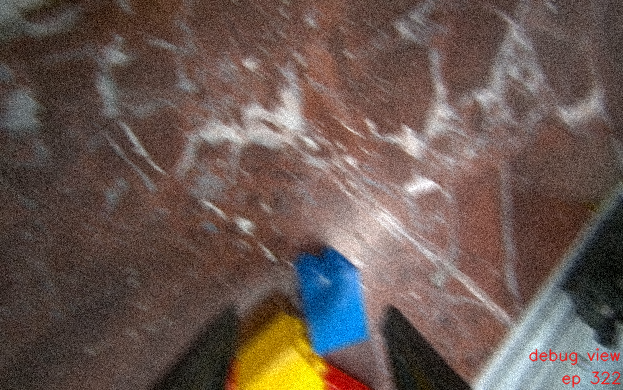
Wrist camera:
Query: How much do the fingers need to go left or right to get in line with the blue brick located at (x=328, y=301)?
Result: Right 11 mm.
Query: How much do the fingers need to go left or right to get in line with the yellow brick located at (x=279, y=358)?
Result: Left 15 mm.
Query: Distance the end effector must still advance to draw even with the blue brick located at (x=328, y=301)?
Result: About 21 mm.
